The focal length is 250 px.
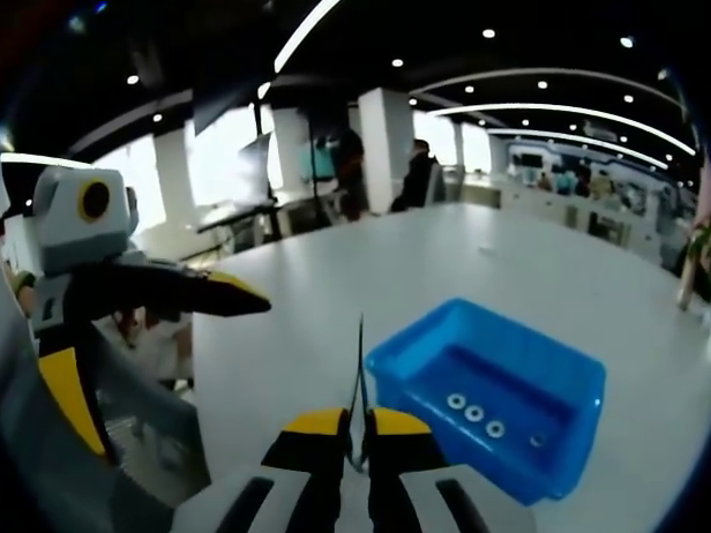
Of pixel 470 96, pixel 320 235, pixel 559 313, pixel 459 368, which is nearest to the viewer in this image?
pixel 459 368

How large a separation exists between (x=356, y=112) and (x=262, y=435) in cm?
472.2

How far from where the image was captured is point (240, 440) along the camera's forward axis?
0.147 metres

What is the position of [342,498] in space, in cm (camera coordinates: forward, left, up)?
(10.4, 0.9, -14.9)

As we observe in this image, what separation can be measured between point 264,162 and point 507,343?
2.573 ft

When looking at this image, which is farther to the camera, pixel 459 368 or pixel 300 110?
pixel 300 110

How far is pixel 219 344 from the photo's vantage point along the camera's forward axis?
0.272 m

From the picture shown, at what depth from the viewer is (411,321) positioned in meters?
0.287

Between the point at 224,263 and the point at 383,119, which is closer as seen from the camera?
the point at 224,263

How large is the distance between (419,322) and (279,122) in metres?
4.283

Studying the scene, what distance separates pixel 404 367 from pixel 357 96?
15.044 ft

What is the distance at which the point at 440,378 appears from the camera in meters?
0.193

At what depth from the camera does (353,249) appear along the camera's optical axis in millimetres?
564

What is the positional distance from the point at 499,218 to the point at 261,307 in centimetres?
89.4

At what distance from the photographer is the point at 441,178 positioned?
157.4cm

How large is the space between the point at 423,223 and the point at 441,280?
414 mm

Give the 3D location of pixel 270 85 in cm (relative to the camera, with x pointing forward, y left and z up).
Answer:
(276.5, 124.1, 273.1)

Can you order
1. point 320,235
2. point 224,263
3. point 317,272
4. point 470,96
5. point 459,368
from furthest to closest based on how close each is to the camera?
point 470,96 → point 320,235 → point 224,263 → point 317,272 → point 459,368

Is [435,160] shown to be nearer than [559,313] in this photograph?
No

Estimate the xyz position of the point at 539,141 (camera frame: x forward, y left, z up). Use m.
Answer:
(3.729, -3.998, 2.879)

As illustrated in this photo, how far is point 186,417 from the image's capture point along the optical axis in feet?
0.517

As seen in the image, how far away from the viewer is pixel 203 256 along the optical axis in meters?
3.341

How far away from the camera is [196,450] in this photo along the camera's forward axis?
13.7 cm
